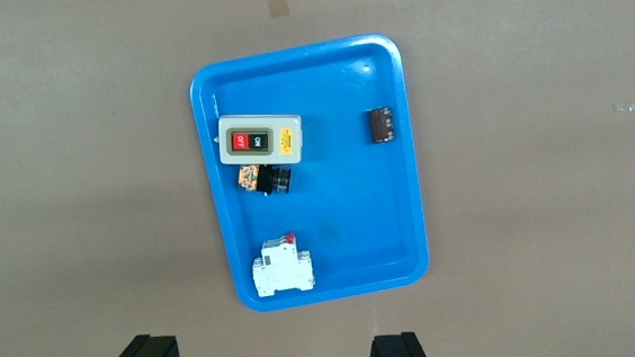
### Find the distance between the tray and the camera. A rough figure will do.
about 24 in

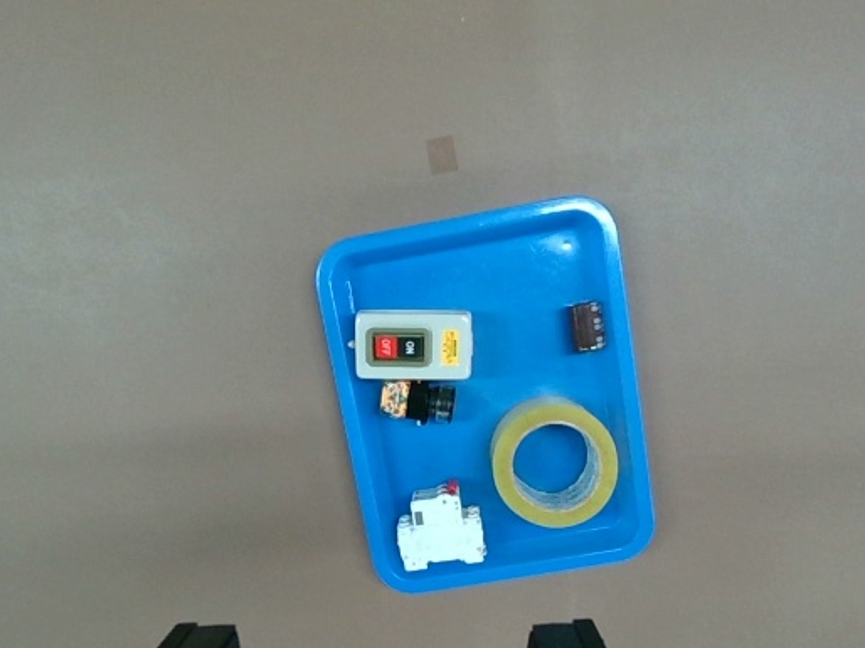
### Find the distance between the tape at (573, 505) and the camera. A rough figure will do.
about 23 in

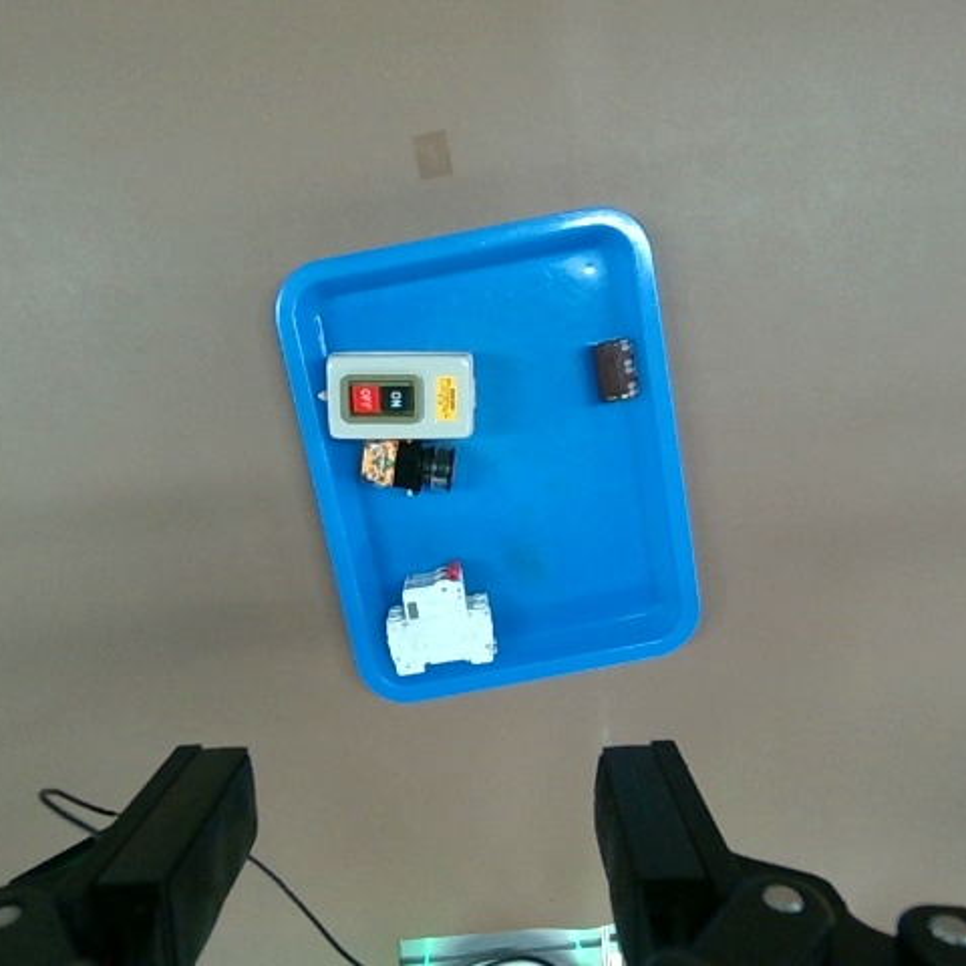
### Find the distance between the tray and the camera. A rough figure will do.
about 24 in

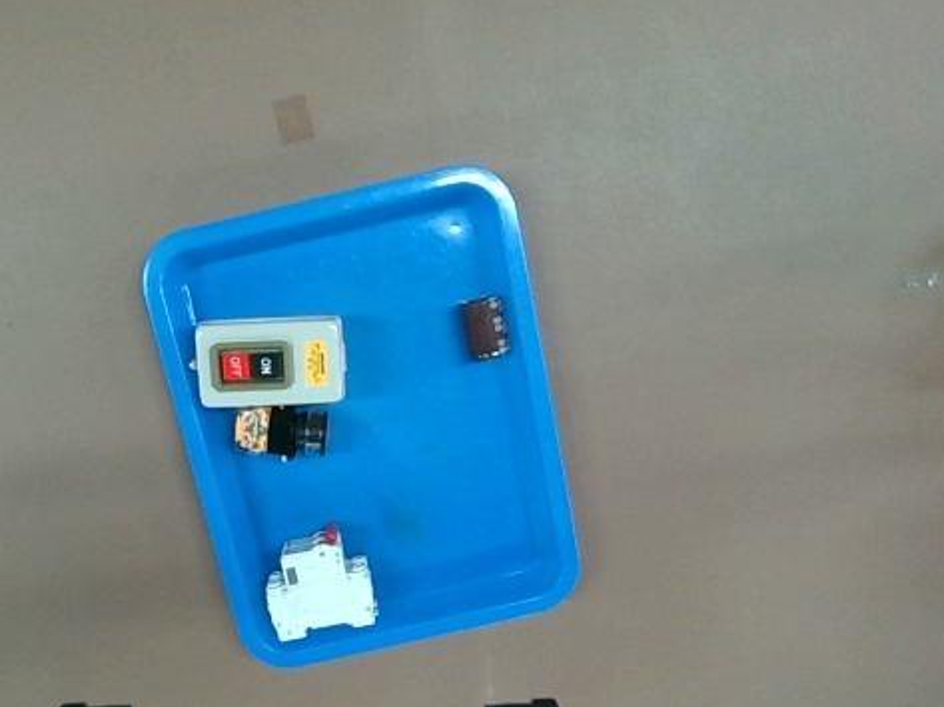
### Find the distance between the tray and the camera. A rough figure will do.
about 24 in

